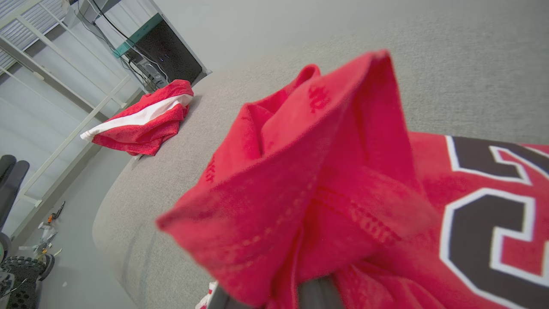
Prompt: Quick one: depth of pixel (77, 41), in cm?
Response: Approximately 171.2 centimetres.

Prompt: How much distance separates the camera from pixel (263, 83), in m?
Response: Approximately 0.344 metres.

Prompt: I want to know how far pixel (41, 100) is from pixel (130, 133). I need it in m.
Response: Approximately 2.120 metres.

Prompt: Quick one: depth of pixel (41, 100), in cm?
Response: Approximately 164.3 centimetres.

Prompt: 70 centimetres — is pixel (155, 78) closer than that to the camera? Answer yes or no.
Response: No.

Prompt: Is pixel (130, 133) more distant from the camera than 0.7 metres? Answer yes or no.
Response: No.

